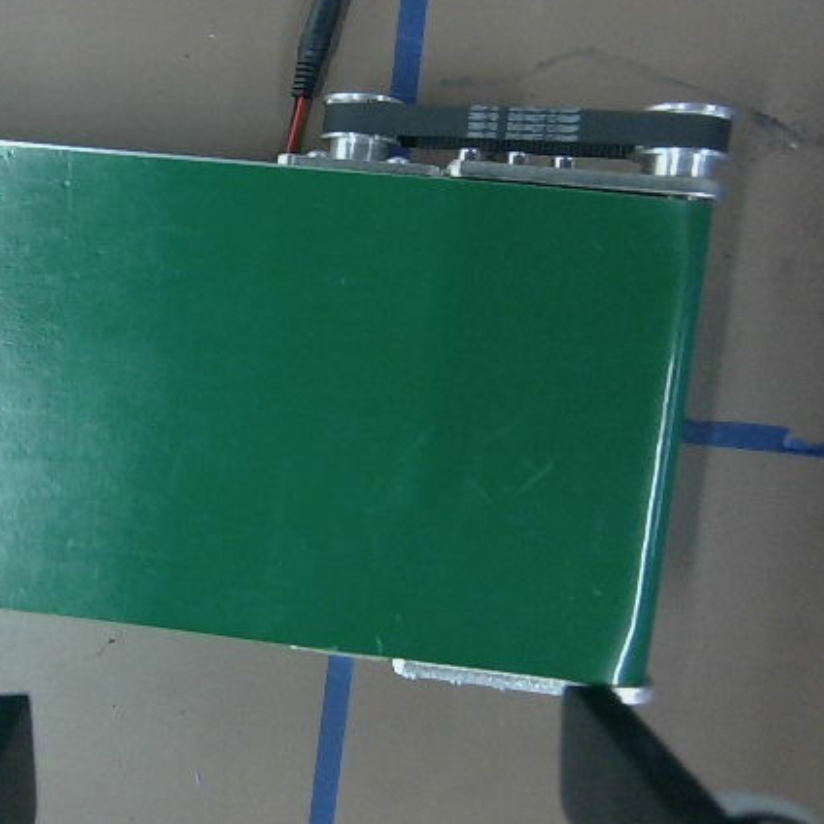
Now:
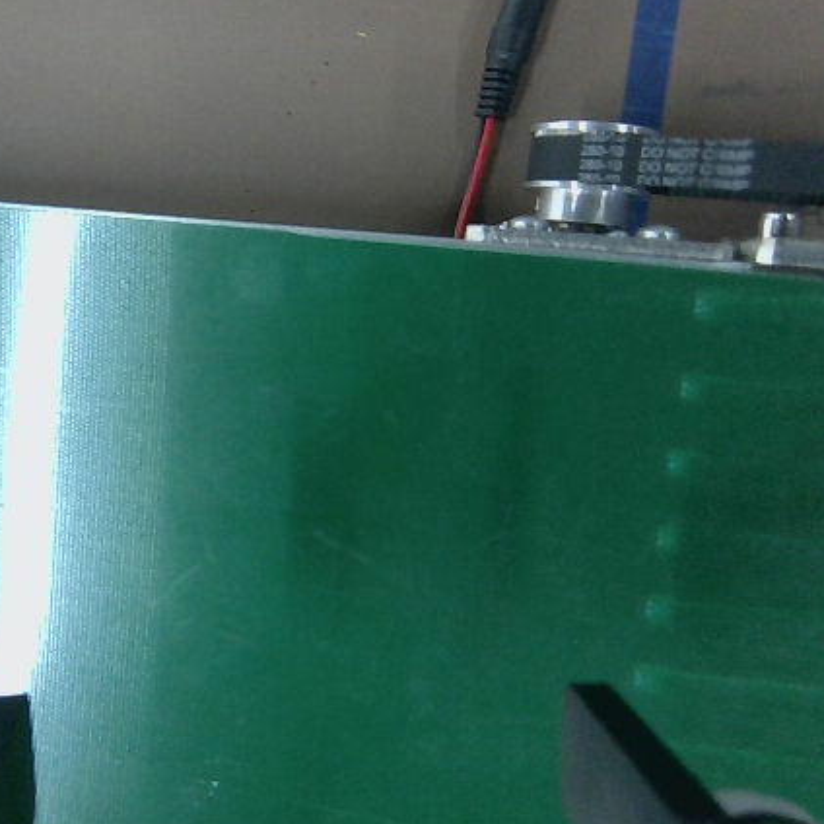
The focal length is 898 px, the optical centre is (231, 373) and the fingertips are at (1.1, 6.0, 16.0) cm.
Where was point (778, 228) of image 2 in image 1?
[466, 157]
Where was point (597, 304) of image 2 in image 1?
[360, 202]
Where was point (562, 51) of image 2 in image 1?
[348, 50]
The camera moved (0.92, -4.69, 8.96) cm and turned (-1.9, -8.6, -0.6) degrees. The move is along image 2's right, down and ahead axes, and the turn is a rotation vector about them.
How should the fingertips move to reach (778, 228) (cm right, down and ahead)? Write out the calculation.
In image 1: (466, 157)
Lens distortion: small
Corrected for the turn = (466, 157) rotated by (1.9, 8.6, 0.6) degrees = (623, 116)
Disparity in x = 623 - 778 = -155 px
Pixels from centre = 623 - 231 = 392 px
Depth = (focal length * move right - pixels from centre * move ahead) / disparity = (898 * 0.92 - 392 * 8.96) / (-155) = (826.16 - 3512.32) / (-155) = -2686.16 / (-155) = 17.3 cm
Right of the camera = (x - centre x) * depth / focal length = (778 - 231) * 17.3 / 898 = 10.5 cm
Down from the camera = (y - centre y) * depth / focal length = (228 - 373) * 17.3 / 898 = -2.8 cm
Offset = (right, down, depth) - fingertips = (10.5, -2.8, 17.3) - (1.1, 6.0, 16.0) = (9.4, -8.8, 1.3) cm
Between the fingers? no
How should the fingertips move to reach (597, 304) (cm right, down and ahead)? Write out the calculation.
In image 1: (360, 202)
Lens distortion: small
Corrected for the turn = (360, 202) rotated by (1.9, 8.6, 0.6) degrees = (505, 167)
Disparity in y = 167 - 304 = -137 px
Pixels from centre = 167 - 373 = -206 px
Depth = (focal length * move down - pixels from centre * move ahead) / disparity = (898 * (-4.69) - (-206) * 8.96) / (-137) = (-4211.62 - (-1845.76)) / (-137) = -2365.86 / (-137) = 17.3 cm
Right of the camera = (x - centre x) * depth / focal length = (597 - 231) * 17.3 / 898 = 7.1 cm
Down from the camera = (y - centre y) * depth / focal length = (304 - 373) * 17.3 / 898 = -1.3 cm
Offset = (right, down, depth) - fingertips = (7.1, -1.3, 17.3) - (1.1, 6.0, 16.0) = (6.0, -7.3, 1.3) cm
Between the fingers? no
